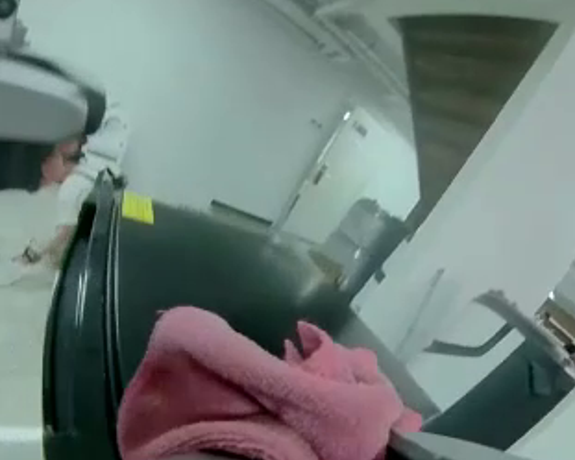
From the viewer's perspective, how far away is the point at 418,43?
2036 mm

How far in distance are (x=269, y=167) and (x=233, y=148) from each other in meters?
0.518

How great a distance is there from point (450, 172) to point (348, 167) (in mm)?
1789

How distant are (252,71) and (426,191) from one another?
7.850 feet

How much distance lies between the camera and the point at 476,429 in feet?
2.726

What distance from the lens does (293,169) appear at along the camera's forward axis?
387.4cm

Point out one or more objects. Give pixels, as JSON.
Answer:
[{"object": "cloth", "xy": [252, 405]}]

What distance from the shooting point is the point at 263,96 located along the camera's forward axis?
3.309 meters

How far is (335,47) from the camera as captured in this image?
115.01 inches

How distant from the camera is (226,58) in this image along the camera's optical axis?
296.7 cm

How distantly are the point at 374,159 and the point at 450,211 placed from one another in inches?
130.59

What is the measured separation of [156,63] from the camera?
2741 mm

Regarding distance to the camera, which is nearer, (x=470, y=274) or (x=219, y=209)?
(x=470, y=274)

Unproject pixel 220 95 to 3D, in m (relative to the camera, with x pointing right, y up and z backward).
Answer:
(-0.761, 1.511, -3.134)

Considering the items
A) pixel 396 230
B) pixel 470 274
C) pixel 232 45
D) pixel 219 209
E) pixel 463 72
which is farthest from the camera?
pixel 219 209

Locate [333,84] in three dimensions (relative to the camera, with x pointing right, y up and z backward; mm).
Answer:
(532, 1896, -3505)

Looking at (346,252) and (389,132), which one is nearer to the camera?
(346,252)

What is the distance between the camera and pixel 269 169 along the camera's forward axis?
12.282 ft
